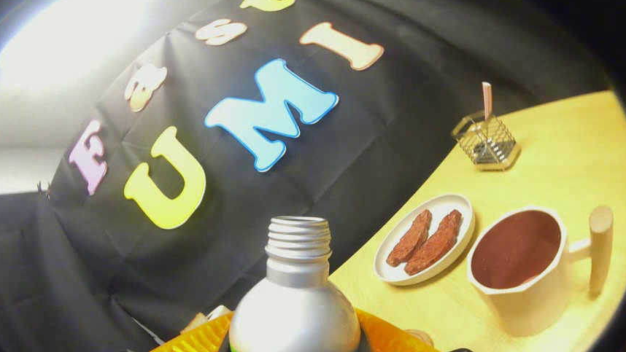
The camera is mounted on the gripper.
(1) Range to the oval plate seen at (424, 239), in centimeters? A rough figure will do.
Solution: 38 cm
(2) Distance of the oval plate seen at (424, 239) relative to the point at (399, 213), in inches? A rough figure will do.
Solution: 7 in
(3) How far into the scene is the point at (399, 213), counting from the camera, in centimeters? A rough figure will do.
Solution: 55 cm
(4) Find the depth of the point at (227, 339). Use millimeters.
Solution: 85 mm
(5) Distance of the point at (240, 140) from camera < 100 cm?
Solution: yes
